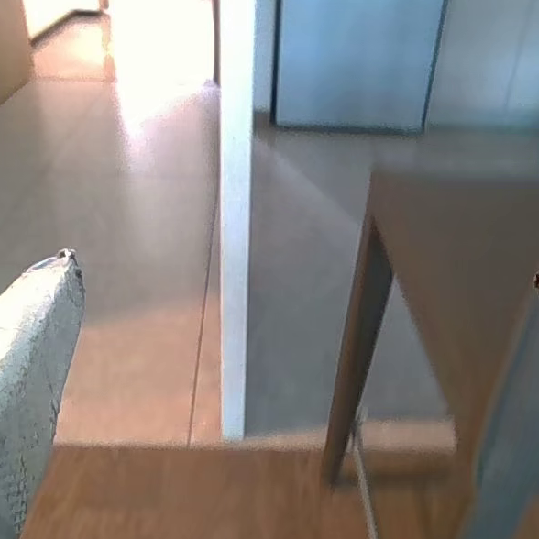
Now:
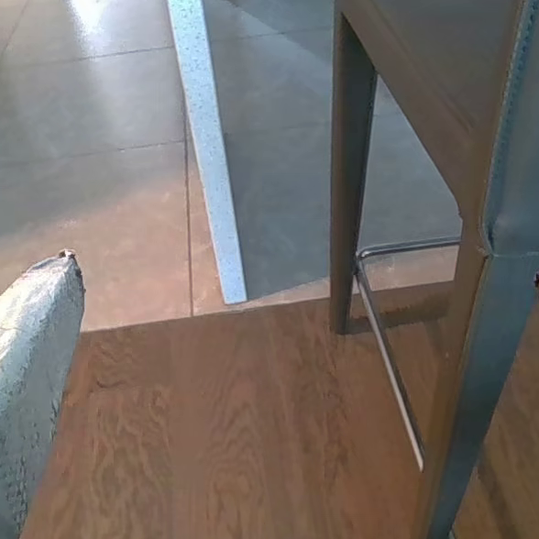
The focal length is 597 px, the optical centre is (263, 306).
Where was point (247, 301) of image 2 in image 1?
[244, 438]
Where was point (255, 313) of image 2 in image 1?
[249, 453]
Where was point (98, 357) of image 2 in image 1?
[90, 473]
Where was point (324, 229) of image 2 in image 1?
[327, 377]
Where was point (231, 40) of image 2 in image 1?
[264, 180]
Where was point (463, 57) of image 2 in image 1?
[471, 297]
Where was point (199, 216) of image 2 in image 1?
[209, 345]
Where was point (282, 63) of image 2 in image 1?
[308, 209]
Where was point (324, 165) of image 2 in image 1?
[334, 314]
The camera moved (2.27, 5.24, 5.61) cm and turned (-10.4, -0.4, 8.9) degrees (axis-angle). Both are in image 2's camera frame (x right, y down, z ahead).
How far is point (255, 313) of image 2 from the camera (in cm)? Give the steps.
Match in image 1: (249, 453)
Lens distortion: small
With the camera's turn undone = (249, 453) rotated by (10.4, 0.4, -8.9) degrees = (268, 342)
Disparity in y = 342 - 313 = 29 px
Pixels from centre = 342 - 306 = 36 px
Depth = (focal length × move down - pixels from centre × move ahead) / disparity = (597 × 5.24 - 36 × 5.61) / 29 = (3128.28 - 201.96) / 29 = 2926.32 / 29 = 100.9 cm
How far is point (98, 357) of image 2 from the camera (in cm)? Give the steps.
Match in image 1: (90, 473)
Lens distortion: small
With the camera's turn undone = (90, 473) rotated by (10.4, 0.4, -8.9) degrees = (119, 384)
Disparity in y = 384 - 357 = 27 px
Pixels from centre = 384 - 306 = 78 px
Depth = (focal length × move down - pixels from centre × move ahead) / disparity = (597 × 5.24 - 78 × 5.61) / 27 = (3128.28 - 437.58) / 27 = 2690.7 / 27 = 99.7 cm
